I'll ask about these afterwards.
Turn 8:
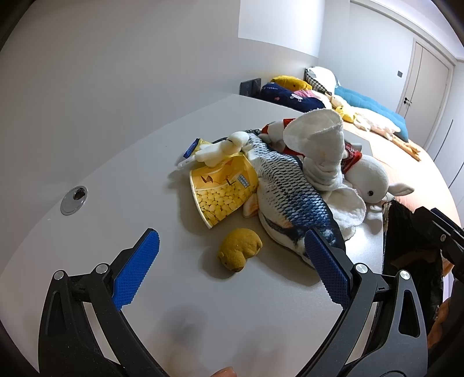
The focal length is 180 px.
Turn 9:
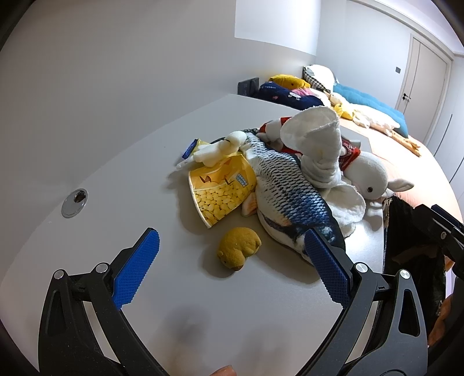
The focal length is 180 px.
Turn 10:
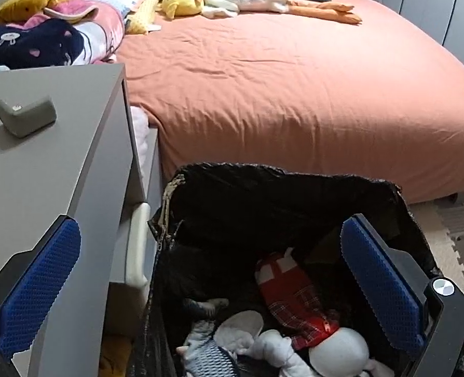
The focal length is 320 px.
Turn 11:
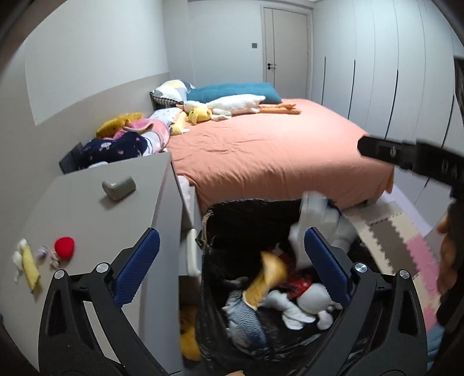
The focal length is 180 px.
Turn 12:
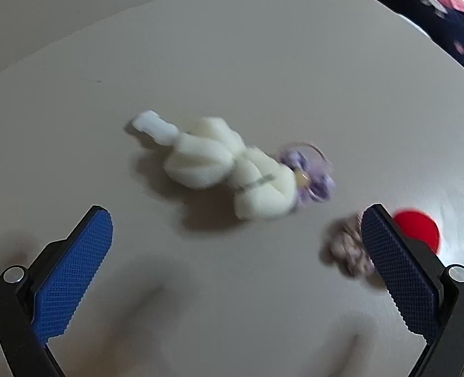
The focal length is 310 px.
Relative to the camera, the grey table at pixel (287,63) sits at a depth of 249 mm.
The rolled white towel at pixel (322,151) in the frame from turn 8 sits 169 mm from the camera.
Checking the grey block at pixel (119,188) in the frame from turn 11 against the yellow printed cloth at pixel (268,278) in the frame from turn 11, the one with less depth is the grey block.
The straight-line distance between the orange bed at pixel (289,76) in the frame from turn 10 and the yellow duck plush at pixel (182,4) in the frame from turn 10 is 684 mm.
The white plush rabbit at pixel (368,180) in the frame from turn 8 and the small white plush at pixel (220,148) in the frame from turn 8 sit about 221 mm from each other.
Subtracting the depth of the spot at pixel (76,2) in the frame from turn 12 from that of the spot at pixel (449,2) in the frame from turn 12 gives 233 mm.
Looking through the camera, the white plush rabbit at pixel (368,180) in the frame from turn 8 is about 207 mm away.
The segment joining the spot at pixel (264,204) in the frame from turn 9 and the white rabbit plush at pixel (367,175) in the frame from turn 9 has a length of 165 mm.
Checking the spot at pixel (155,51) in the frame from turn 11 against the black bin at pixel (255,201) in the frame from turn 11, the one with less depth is the black bin at pixel (255,201) in the frame from turn 11.
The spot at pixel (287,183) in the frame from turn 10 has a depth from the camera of 395 mm.
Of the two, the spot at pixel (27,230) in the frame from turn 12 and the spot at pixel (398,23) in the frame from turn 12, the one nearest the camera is the spot at pixel (27,230) in the frame from turn 12.
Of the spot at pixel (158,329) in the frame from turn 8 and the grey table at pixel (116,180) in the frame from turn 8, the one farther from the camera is the grey table at pixel (116,180) in the frame from turn 8.
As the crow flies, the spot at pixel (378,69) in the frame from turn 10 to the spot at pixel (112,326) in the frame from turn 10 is 1224 mm.
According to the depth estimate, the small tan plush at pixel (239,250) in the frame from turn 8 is 164 mm from the camera.
